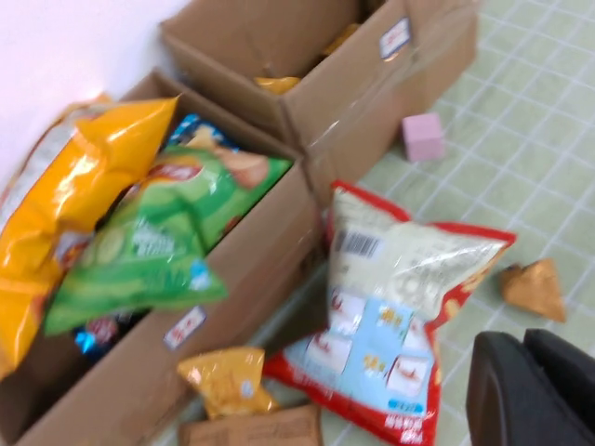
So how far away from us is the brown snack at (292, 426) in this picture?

~18.3 inches

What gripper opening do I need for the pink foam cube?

~1.6 inches

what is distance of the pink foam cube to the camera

~25.6 inches

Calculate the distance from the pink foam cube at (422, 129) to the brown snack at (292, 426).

~14.4 inches

